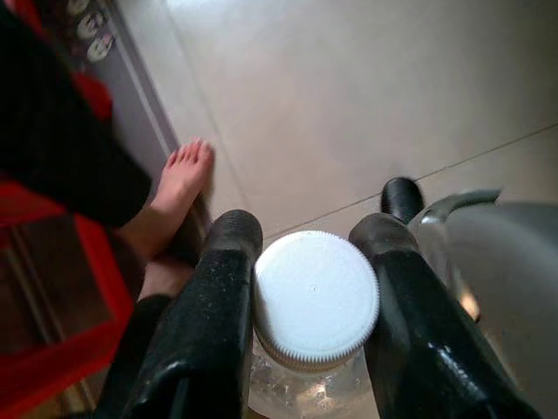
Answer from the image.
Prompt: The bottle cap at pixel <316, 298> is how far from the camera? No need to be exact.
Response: Depth: 3 in.

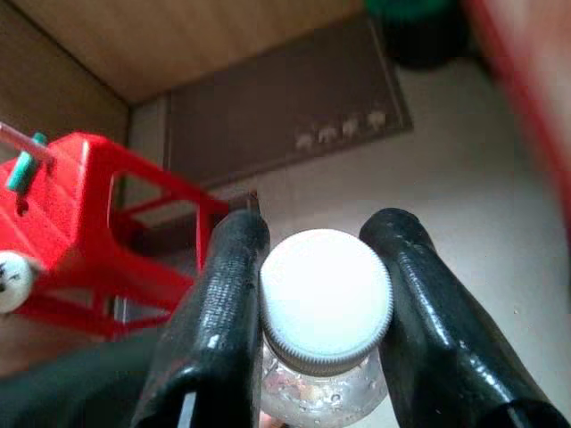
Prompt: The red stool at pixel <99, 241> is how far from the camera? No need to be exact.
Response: Depth: 24 in.

